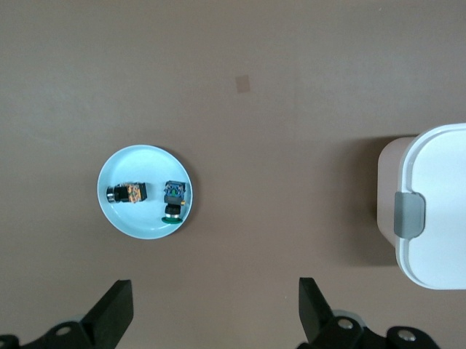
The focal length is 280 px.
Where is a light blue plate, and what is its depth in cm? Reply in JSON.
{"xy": [146, 163], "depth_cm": 54.2}
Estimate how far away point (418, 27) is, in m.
0.478
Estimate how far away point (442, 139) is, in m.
0.362
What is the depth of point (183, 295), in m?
0.586
